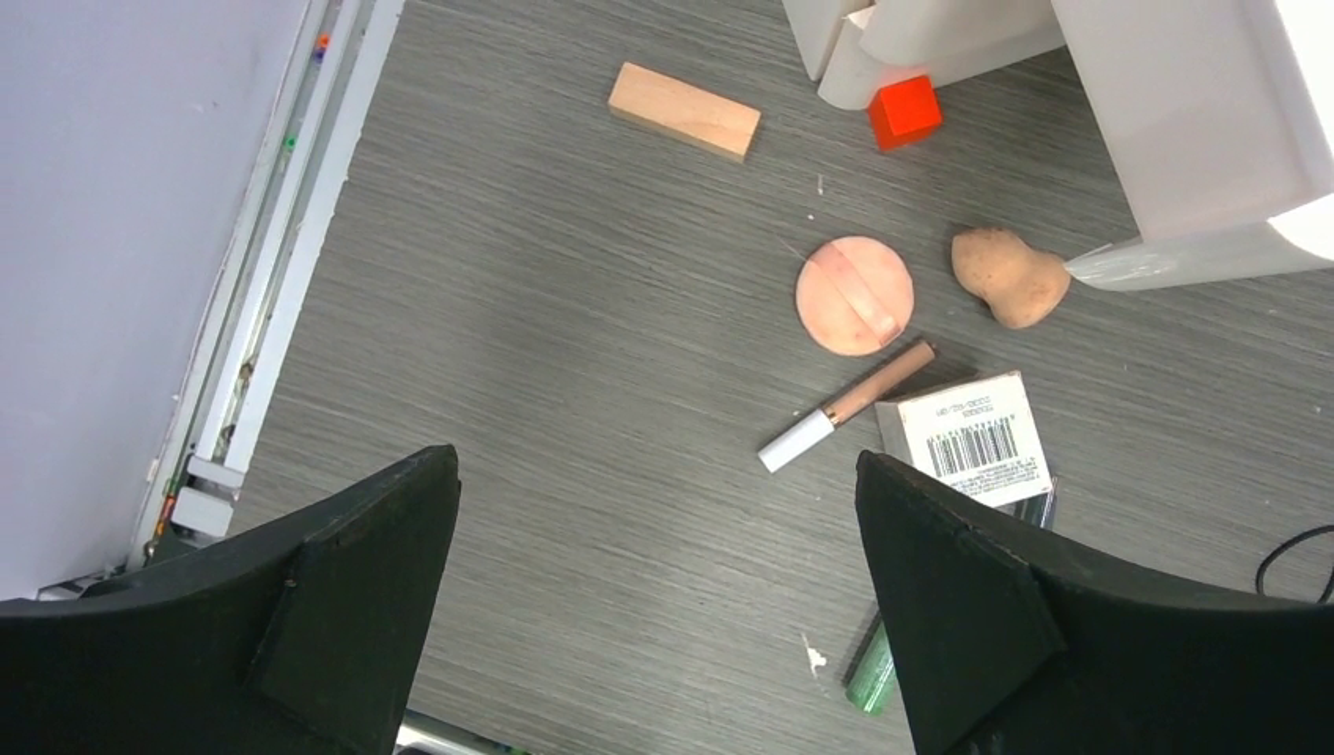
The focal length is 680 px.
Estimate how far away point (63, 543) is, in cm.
36.2
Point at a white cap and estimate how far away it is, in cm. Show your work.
Pixel: (812, 428)
Endpoints: (763, 463), (828, 418)
Apparent span = sqrt((828 - 763)^2 + (463 - 418)^2) = 79 px
Physical span: about 3.9 cm
Distance = focal length * physical span / apparent span = 680 * 3.9 / 79 = 33.6 cm
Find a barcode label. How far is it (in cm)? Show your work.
Pixel: (974, 447)
Endpoints: (932, 458), (1014, 436)
Apparent span = sqrt((1014 - 932)^2 + (458 - 436)^2) = 85 px
Physical span: about 3.7 cm
Distance = focal length * physical span / apparent span = 680 * 3.7 / 85 = 29.6 cm
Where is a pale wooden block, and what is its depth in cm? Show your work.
Pixel: (655, 101)
Endpoints: (616, 85), (751, 137)
Apparent span = sqrt((751 - 616)^2 + (137 - 85)^2) = 145 px
Physical span: about 7.4 cm
Distance = focal length * physical span / apparent span = 680 * 7.4 / 145 = 34.7 cm
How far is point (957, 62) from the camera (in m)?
0.316
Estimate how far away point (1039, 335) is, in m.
0.346
